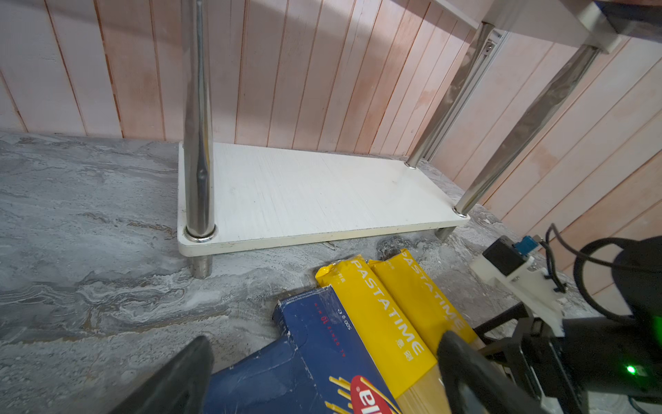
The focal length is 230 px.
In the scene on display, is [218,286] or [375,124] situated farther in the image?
[375,124]

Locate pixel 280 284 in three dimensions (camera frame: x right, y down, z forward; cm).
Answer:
(-5.8, 8.7, 29.8)

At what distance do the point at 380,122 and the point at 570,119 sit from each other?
18.59 inches

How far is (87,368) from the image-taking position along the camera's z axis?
188mm

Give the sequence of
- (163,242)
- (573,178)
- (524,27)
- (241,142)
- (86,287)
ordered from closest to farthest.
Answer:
(86,287), (163,242), (524,27), (241,142), (573,178)

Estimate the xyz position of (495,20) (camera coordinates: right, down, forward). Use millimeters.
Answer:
(270, -285, 366)

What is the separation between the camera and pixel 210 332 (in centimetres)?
23.5

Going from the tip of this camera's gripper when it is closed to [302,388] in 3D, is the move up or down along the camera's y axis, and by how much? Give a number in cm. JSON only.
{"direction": "down", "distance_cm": 6.6}

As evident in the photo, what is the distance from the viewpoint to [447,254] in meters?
0.465

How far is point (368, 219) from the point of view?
346 mm

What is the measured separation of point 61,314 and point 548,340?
0.434 meters

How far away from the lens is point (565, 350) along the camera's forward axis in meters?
0.211

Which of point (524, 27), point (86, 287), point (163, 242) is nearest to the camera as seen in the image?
point (86, 287)

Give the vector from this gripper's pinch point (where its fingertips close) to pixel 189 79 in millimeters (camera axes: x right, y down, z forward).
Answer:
(-87, -131, 55)

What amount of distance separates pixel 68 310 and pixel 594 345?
1.537 feet

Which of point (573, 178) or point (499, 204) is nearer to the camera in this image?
point (573, 178)

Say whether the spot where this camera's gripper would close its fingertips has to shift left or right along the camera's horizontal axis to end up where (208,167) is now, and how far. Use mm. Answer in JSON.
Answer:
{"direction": "left", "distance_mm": 95}

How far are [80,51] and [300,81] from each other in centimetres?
36.6

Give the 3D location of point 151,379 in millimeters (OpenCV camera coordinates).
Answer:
(-52, 47, 69)

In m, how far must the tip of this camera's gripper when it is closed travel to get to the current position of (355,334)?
0.167

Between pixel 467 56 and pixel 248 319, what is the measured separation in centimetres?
55.4

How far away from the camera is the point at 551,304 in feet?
0.773

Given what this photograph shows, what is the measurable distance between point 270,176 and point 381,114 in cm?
49.3

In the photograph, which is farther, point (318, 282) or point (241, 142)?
point (241, 142)

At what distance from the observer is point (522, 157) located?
0.673 m

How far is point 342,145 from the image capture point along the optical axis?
0.703 m

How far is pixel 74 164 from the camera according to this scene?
13.05 inches
